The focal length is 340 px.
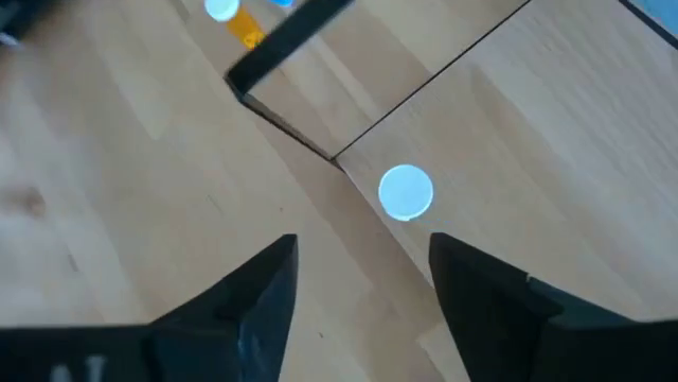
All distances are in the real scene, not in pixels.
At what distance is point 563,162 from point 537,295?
0.15 m

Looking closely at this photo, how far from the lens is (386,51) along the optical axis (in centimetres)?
27.9

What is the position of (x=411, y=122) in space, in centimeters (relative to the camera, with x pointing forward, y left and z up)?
(21.9, -4.8, 4.5)

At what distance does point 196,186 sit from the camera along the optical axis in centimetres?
31.5

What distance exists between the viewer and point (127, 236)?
0.33m

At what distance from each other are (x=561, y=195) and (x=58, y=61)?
500 mm

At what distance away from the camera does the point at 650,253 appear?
6.70 inches

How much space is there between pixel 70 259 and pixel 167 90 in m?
0.20

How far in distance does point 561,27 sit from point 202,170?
0.29 meters

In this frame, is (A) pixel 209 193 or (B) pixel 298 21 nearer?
(B) pixel 298 21

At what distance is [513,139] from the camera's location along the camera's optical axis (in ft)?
0.65

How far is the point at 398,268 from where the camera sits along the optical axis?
253 mm

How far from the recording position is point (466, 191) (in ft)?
0.66

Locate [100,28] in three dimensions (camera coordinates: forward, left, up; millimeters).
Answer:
(368, 260, 180)

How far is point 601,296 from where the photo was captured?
0.568 ft

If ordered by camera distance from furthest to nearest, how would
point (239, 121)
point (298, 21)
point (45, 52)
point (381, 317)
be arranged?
point (45, 52) > point (239, 121) > point (381, 317) > point (298, 21)

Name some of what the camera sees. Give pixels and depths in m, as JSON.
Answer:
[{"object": "white-capped bottle", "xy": [406, 192], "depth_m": 0.156}, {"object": "shelf", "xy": [498, 96], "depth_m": 0.203}]

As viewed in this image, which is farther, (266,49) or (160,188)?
(160,188)
